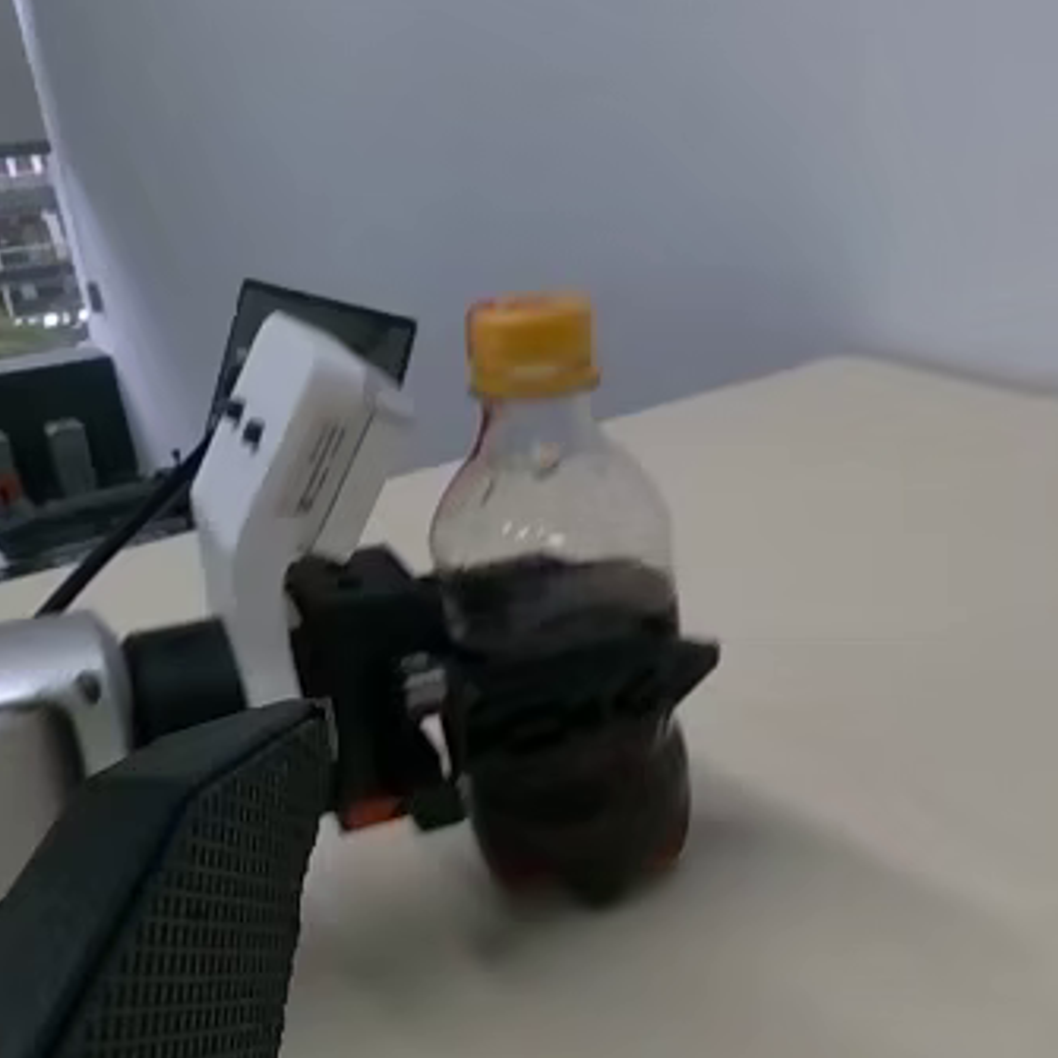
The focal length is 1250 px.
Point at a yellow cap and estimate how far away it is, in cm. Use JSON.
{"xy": [525, 336], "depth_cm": 31.0}
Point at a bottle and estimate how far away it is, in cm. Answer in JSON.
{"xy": [554, 522], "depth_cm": 31.0}
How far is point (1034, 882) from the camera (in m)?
0.336
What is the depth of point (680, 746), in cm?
34.9
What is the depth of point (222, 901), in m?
0.078
